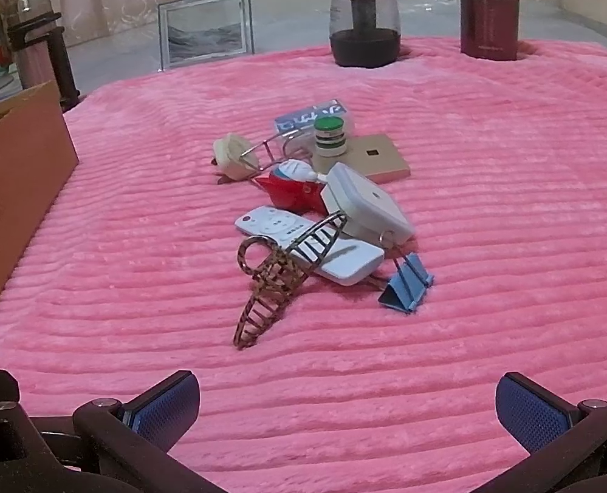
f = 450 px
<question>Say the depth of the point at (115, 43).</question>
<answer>Around 1726 millimeters.</answer>
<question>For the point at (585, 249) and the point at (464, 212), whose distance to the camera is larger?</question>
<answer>The point at (464, 212).</answer>
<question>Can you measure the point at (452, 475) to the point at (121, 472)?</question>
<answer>Around 177 millimeters.</answer>
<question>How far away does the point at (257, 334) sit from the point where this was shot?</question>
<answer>Around 288 millimeters.</answer>
